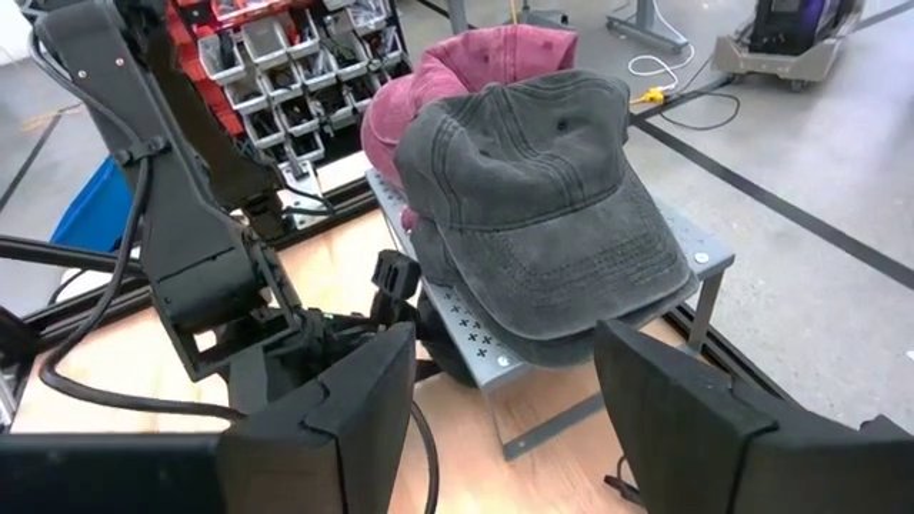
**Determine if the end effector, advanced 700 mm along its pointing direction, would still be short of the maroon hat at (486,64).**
no

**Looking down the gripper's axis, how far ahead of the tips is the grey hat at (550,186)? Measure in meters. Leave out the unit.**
0.193

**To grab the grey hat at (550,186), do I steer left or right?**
right

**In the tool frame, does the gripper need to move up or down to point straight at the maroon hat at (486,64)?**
up

